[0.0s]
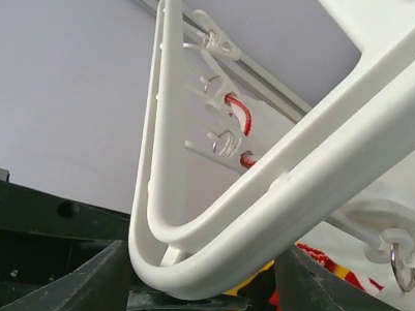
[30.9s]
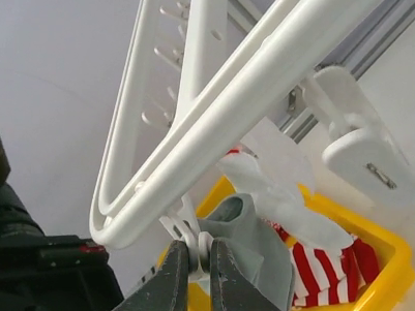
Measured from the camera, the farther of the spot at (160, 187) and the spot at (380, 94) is the spot at (380, 94).
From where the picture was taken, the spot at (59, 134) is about 0.657 m away.
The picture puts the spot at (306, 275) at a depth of 0.503 m.
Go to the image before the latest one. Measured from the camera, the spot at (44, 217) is 0.176 m away.
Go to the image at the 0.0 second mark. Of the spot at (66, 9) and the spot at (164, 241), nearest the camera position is the spot at (164, 241).
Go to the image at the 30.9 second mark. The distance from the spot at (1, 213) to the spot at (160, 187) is 0.205 m.
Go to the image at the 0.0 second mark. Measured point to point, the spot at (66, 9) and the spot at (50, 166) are 0.226 m apart.
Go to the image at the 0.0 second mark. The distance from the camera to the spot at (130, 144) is 0.653 m.
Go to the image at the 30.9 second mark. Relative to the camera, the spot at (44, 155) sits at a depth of 0.664 m.
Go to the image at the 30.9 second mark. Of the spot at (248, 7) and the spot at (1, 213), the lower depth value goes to the spot at (1, 213).
